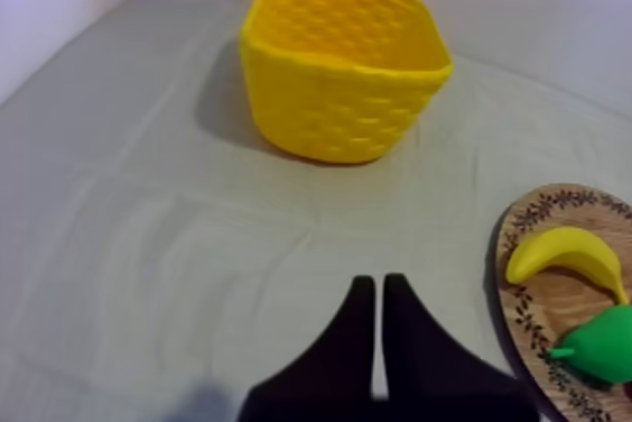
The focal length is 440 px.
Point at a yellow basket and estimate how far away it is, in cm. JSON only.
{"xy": [347, 66], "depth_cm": 32.6}
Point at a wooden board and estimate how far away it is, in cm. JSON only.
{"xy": [544, 306], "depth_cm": 35.9}
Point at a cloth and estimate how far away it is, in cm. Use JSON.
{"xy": [188, 240], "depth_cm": 33.8}
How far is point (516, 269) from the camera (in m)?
0.350
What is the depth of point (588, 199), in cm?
47.4
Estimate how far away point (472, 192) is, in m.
0.458
